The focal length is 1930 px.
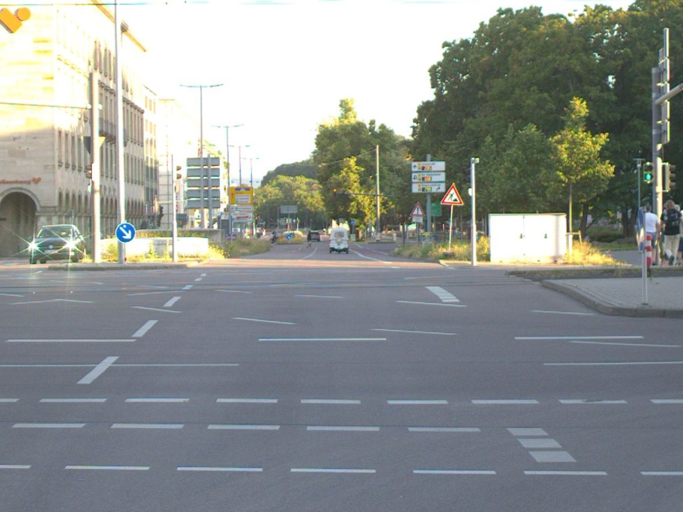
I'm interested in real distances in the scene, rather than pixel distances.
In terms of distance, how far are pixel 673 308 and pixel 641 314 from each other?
1039mm

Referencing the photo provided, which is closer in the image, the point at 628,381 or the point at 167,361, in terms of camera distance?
the point at 628,381

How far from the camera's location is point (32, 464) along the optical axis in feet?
39.9

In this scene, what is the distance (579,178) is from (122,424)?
58457 mm

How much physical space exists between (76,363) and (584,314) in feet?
30.9

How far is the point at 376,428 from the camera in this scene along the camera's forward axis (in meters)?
14.5

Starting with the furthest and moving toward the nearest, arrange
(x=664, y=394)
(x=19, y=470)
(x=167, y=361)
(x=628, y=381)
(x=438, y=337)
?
(x=438, y=337)
(x=167, y=361)
(x=628, y=381)
(x=664, y=394)
(x=19, y=470)

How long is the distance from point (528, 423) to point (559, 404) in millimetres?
1245

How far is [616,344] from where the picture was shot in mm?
22119

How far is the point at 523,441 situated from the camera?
1365cm

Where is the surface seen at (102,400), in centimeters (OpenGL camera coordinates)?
(-202, -121, -1631)

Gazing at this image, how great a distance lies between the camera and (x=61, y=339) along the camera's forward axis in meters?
23.6

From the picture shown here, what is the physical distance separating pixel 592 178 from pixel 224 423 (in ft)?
192

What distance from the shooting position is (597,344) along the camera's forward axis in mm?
22239

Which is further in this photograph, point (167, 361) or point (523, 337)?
point (523, 337)

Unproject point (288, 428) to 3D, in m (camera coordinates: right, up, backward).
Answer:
(-0.40, -1.27, -14.32)

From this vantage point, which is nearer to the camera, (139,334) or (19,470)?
(19,470)

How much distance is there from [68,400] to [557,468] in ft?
17.9

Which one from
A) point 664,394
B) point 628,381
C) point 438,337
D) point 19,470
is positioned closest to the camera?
point 19,470

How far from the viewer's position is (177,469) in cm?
1202

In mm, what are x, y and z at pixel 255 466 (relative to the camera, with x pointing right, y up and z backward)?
(-542, -1319, -12146)

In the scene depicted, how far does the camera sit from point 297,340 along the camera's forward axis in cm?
2316

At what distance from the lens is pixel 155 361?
2004 cm
